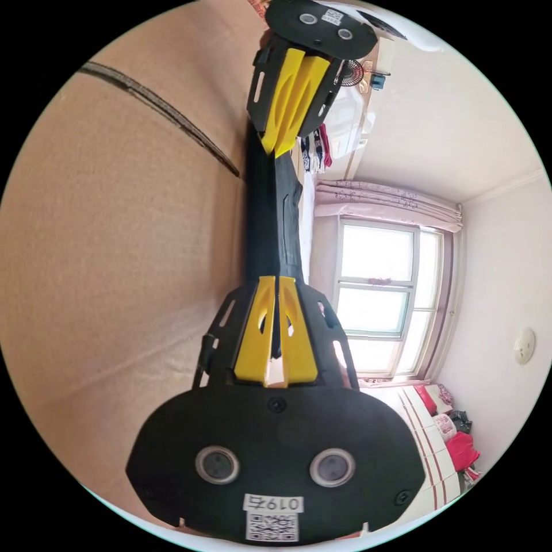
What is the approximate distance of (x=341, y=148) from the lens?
4.203 ft

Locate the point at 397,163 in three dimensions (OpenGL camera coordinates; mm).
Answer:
(1451, 1410, -1344)

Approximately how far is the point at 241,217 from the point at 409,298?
2.973 metres

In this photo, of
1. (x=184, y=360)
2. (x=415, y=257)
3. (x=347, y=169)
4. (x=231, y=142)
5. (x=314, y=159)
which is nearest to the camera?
(x=184, y=360)

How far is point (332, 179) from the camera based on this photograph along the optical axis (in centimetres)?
194.2

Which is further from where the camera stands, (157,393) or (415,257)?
(415,257)

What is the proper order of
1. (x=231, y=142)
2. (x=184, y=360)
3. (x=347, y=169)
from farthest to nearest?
1. (x=347, y=169)
2. (x=231, y=142)
3. (x=184, y=360)

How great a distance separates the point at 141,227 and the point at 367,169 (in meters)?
2.456

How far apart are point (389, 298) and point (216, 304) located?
284.4 centimetres

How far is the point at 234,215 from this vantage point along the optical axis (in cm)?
17.8

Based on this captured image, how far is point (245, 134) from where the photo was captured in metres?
0.161

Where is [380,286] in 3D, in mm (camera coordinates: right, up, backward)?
(1643, -119, -2287)

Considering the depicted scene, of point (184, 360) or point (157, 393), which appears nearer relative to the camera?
point (157, 393)

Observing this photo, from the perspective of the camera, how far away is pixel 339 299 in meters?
2.469

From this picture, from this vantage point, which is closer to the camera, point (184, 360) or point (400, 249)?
point (184, 360)

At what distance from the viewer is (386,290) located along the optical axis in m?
2.258

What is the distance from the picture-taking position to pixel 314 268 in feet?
7.594

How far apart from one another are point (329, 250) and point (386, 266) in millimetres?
1009

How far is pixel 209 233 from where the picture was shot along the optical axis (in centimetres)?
13.9

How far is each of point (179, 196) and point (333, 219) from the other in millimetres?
2375

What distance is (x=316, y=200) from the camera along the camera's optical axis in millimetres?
2087

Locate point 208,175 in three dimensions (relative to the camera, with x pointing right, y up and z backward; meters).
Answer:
(-0.062, 0.093, -0.121)

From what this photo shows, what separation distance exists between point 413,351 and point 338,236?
2.584m
